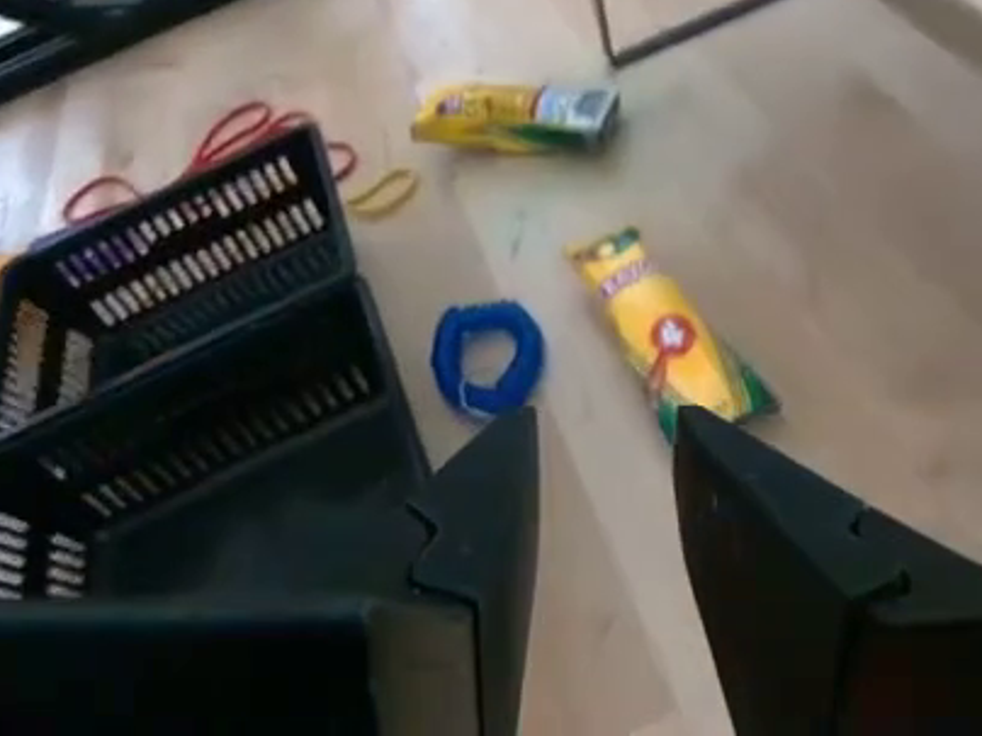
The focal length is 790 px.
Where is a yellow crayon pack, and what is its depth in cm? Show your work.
Location: (526, 120)
Edges: (417, 116), (616, 122)
Size in the image = sqrt((616 - 417)**2 + (122 - 116)**2) = 199 px
Real size ~ 9.5 cm
Depth = focal length * real size / size in the image = 790 * 9.5 / 199 = 37.7 cm
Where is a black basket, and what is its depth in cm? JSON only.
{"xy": [185, 263], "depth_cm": 37.0}
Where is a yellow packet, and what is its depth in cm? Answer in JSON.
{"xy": [693, 370], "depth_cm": 25.5}
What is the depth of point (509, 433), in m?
0.09
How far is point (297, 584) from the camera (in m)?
0.27
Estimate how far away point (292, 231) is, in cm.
37.6
